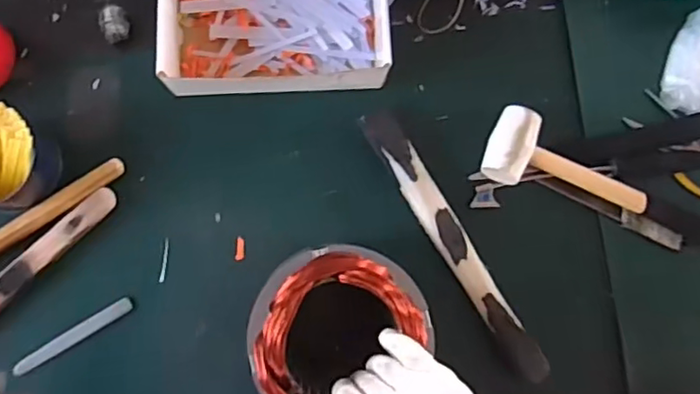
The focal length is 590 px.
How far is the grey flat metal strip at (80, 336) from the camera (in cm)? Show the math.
Opposite edges: (11, 374), (133, 301)
True size ≈ 14.8 cm
Size in pixels = sqrt((133 - 11)^2 + (374 - 301)^2) = 142 px
Depth = focal length * true size / size in pixels = 590 * 14.8 / 142 = 61.5 cm
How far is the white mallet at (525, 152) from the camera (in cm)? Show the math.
Opposite edges: (481, 162), (647, 197)
True size ≈ 18.5 cm
Size in pixels = sqrt((647 - 481)^2 + (197 - 162)^2) = 170 px
Depth = focal length * true size / size in pixels = 590 * 18.5 / 170 = 64.2 cm
